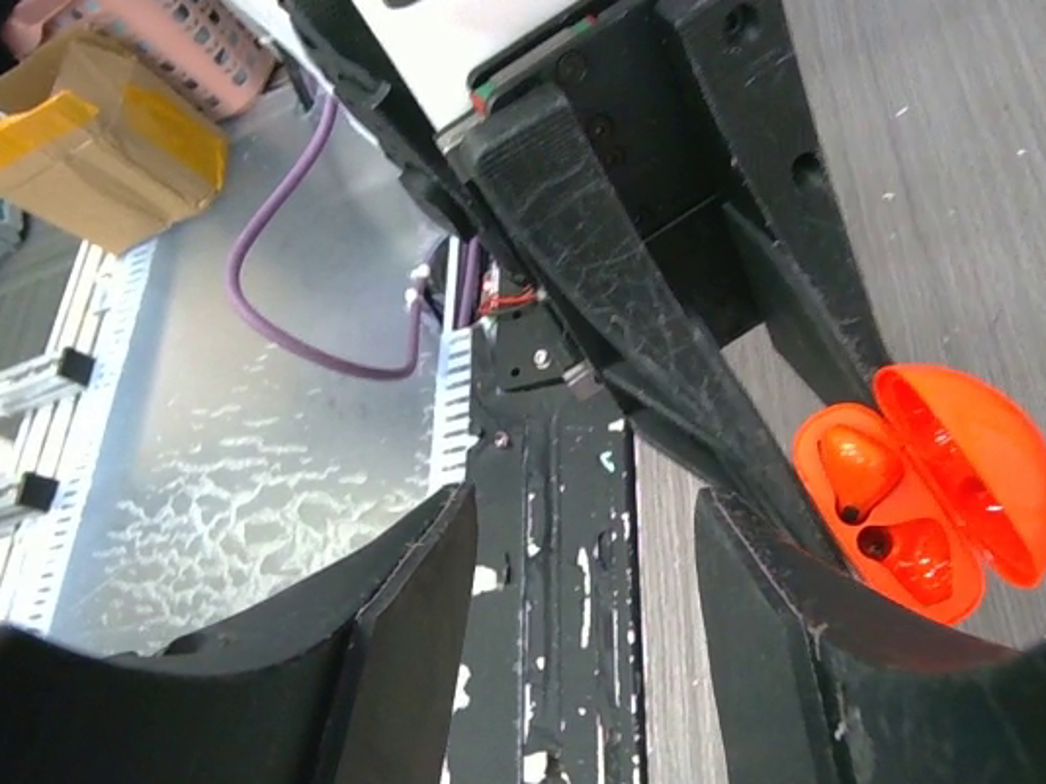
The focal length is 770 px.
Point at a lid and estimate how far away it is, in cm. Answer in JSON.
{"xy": [990, 464], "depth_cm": 13.3}
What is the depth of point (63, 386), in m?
0.668
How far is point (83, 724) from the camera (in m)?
0.042
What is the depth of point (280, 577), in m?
0.480
